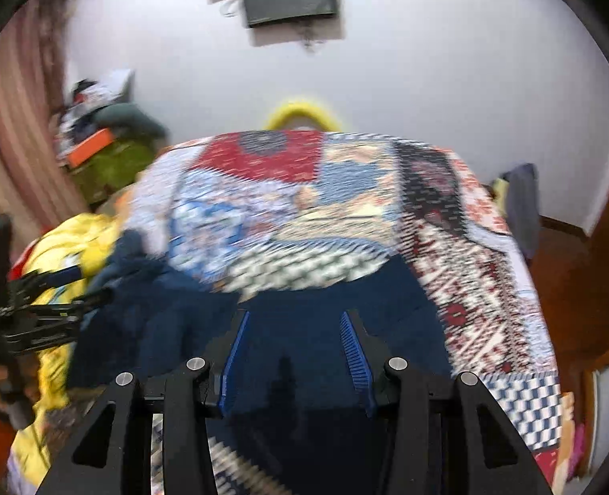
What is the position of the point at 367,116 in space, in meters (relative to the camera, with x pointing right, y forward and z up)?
(0.302, 1.018, 0.615)

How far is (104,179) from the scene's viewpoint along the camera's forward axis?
3.229 feet

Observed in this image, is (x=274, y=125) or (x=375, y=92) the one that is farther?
(x=274, y=125)

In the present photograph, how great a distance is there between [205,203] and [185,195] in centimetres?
4.4

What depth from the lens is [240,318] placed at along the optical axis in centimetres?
10.4

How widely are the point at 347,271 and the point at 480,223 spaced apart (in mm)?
310

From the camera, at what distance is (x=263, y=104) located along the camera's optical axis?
1.07 meters

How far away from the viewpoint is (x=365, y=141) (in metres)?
0.50

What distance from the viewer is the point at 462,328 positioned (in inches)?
10.32

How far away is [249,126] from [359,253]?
1133 millimetres

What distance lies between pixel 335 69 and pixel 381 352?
1.17 m

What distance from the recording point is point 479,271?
0.32 m

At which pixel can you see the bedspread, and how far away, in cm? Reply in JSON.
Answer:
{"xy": [341, 216], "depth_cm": 35.0}

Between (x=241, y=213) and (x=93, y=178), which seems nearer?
(x=241, y=213)

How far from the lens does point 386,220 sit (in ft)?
1.08

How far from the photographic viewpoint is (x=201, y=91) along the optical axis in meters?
1.04

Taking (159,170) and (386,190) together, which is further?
(159,170)

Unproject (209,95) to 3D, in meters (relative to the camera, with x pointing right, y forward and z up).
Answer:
(-0.492, 1.054, 0.814)
